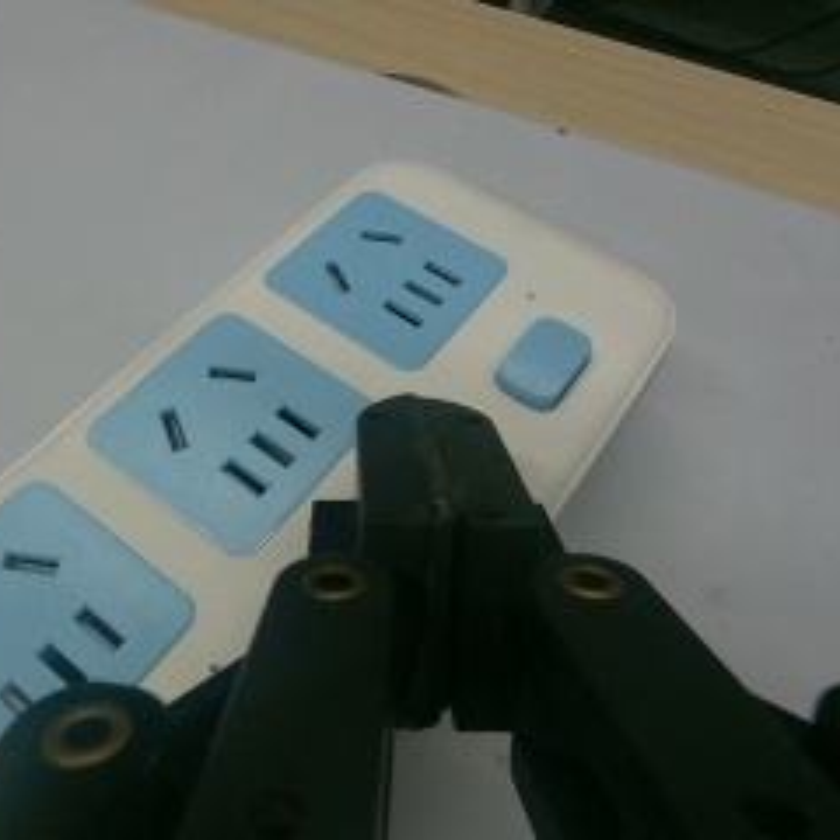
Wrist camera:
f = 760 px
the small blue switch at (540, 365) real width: 1.1 centimetres
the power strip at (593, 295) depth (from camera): 13.9 centimetres
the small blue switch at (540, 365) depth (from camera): 12.8 centimetres
